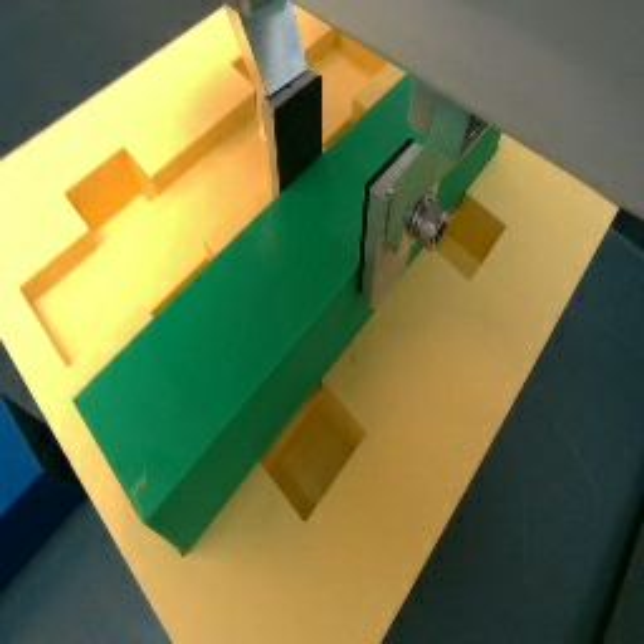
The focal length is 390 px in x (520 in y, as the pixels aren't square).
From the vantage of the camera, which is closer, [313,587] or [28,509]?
[313,587]

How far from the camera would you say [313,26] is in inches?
9.17

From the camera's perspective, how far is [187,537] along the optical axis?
12.0 centimetres

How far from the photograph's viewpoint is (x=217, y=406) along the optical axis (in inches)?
4.29

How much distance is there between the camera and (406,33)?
0.065m

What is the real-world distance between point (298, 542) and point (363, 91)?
17.2 cm

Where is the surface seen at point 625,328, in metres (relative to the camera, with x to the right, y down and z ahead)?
(0.179, 0.003, 0.225)

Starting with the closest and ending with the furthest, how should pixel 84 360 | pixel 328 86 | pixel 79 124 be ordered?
1. pixel 84 360
2. pixel 79 124
3. pixel 328 86

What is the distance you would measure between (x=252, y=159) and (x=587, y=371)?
20.1 centimetres

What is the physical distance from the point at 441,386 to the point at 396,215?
0.063 meters

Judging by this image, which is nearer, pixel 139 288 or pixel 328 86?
pixel 139 288

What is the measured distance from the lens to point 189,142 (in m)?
0.195

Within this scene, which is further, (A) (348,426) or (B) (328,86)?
(B) (328,86)

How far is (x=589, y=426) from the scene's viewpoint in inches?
7.97

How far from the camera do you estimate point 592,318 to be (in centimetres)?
22.7

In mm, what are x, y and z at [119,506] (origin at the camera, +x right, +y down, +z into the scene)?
(-65, 46, 130)

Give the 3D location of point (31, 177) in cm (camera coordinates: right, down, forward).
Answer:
(-13.3, -5.1, 18.2)

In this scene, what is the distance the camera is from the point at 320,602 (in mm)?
121

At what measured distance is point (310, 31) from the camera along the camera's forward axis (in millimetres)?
231

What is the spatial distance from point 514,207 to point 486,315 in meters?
0.051

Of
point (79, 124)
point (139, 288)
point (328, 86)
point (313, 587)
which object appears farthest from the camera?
point (328, 86)

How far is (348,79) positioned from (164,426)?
19.0 cm

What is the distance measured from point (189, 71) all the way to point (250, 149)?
0.164ft
